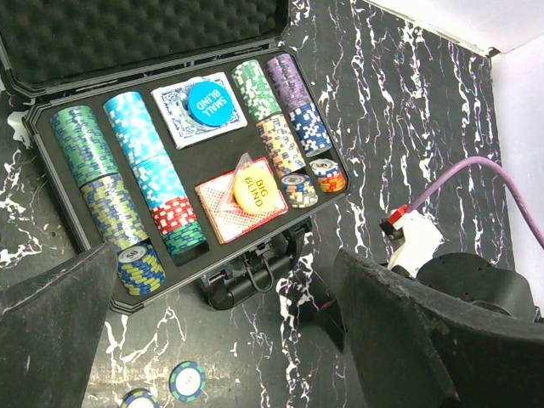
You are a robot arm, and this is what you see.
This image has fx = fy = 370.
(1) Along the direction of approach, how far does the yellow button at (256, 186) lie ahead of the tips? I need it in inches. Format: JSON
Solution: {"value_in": 7}
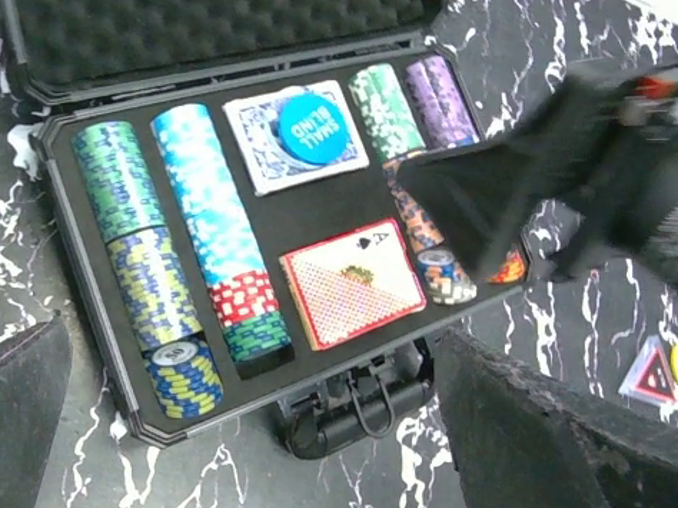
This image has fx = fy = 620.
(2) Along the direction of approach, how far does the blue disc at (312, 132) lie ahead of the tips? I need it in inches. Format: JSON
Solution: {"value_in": 10}
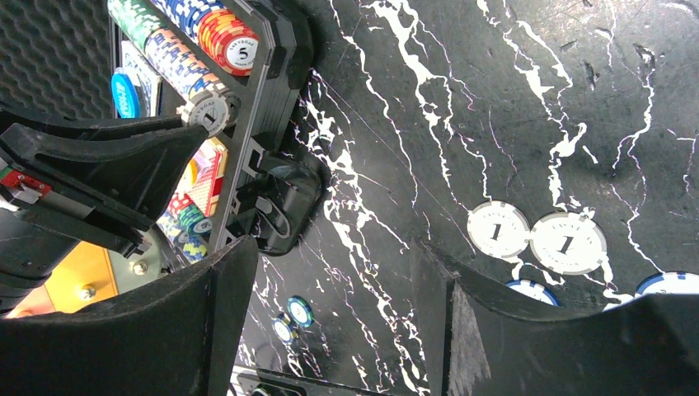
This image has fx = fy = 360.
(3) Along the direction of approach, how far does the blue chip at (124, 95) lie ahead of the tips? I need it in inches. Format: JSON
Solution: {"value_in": 9}
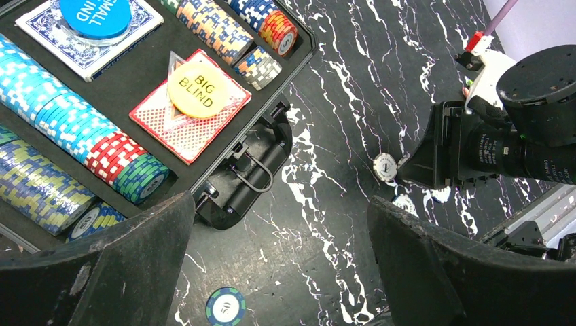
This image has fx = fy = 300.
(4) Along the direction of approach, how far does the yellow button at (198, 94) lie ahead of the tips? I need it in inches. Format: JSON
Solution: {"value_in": 5}
